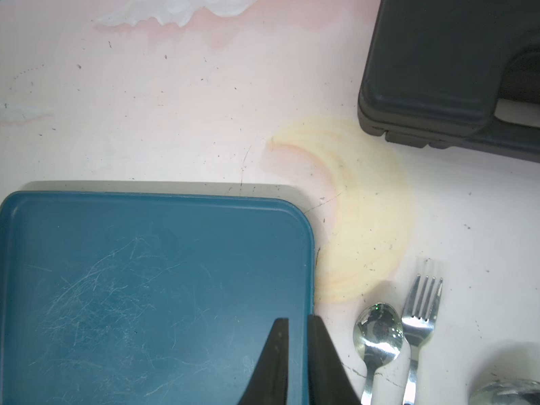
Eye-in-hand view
Q1. Does the blue tray at (143,289) appear somewhere other than right of the photo's centre?
A1. Yes.

Q2. If you counted objects on each side of the photo's vertical midline, which side's count, left or right, would include the blue tray at (143,289)?
A2. Left.

